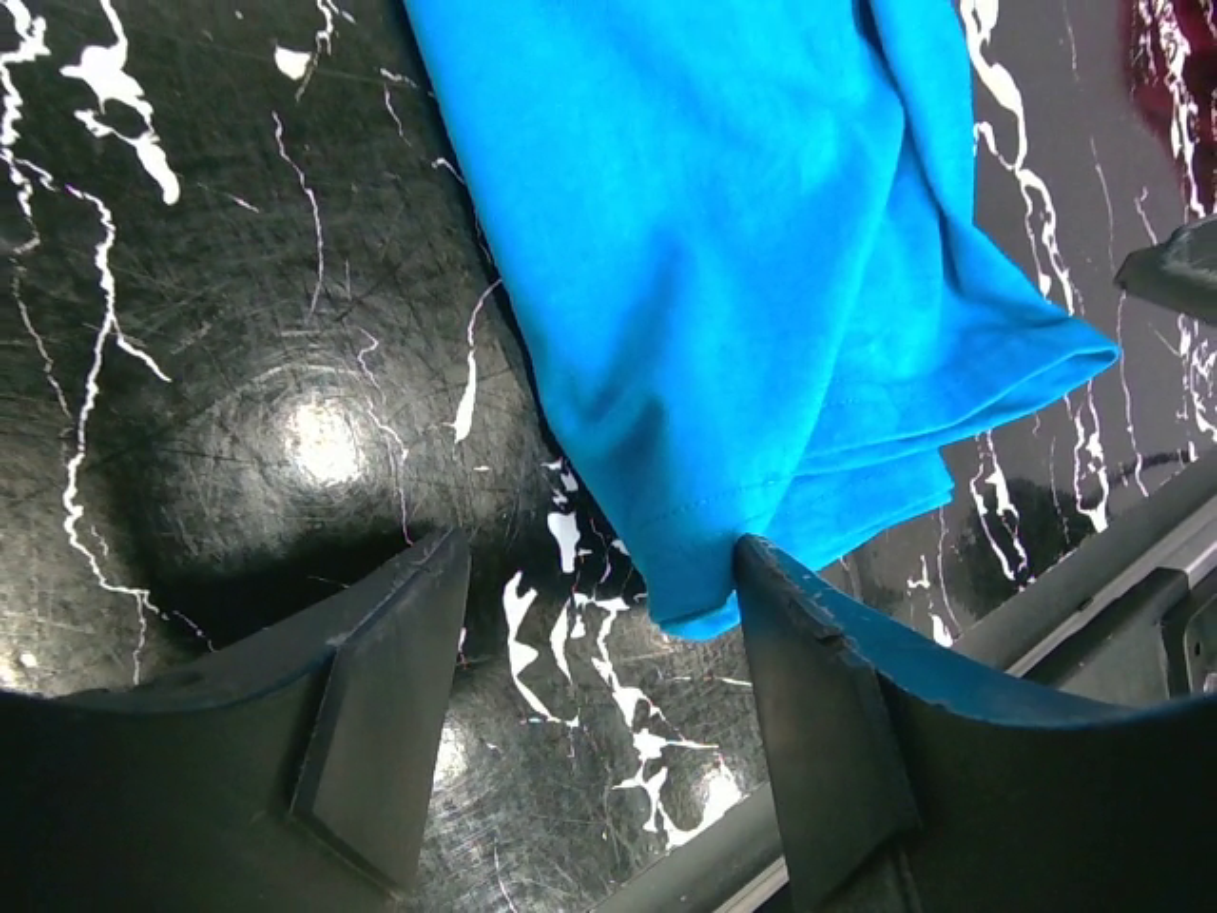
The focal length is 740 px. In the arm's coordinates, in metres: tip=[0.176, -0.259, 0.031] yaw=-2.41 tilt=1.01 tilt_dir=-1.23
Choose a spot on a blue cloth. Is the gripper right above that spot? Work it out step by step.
Blue cloth: pixel (767, 305)
Where the gripper would land: (550, 550)
Offset right in the image ~ 0.041 m
Offset up in the image ~ 0.056 m
Image right, in the arm's axes = (cos(yaw), sin(yaw)) = (cos(-2.41), sin(-2.41)) = (-0.744, -0.668)
Image up, in the arm's axes = (-sin(yaw), cos(yaw)) = (0.668, -0.744)
Move = offset right * image right + offset up * image up = 0.041 * (-0.744, -0.668) + 0.056 * (0.668, -0.744) = (0.007, -0.069) m
New position = tip + move = (0.176, -0.259) + (0.007, -0.069) = (0.183, -0.328) m
Length of the move = sqrt(0.007**2 + (-0.069)**2) = 0.069 m
Lined up (within 0.02 m)? 0.069 >= 0.02, so no
